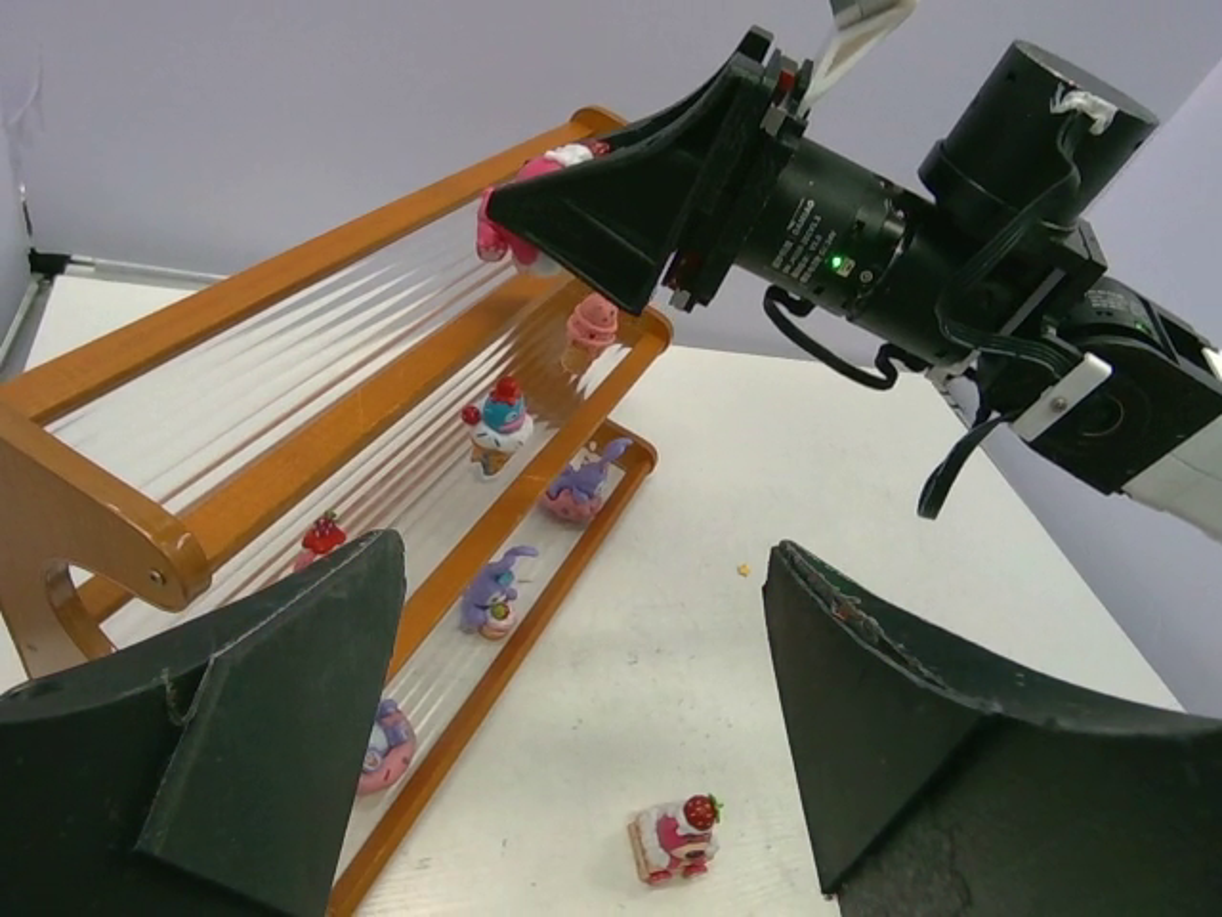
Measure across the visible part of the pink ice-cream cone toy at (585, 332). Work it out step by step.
Real span ≈ 3.6 cm
Edge pixels: (570, 317), (604, 351)
Span in pixels = √((604 - 570)² + (351 - 317)²) = 48 px
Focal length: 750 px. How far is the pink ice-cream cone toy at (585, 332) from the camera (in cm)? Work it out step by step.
Distance from the camera = focal length · real span / span in pixels = 750 · 3.6 / 48 = 56.2 cm
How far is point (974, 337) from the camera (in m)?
0.282
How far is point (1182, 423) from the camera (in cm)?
27.8
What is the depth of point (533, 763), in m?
0.532
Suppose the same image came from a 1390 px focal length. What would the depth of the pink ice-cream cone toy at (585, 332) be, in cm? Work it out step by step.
Distance from the camera = focal length · real span / span in pixels = 1390 · 3.6 / 48 = 104.2 cm
